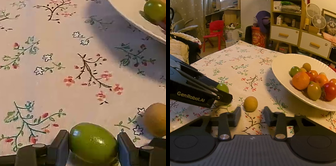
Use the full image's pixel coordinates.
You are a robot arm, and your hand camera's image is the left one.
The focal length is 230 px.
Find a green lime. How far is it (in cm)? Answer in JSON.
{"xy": [93, 144], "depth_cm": 14.3}
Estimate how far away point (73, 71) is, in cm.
21.6
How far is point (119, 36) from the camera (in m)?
0.25
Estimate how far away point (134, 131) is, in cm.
18.2
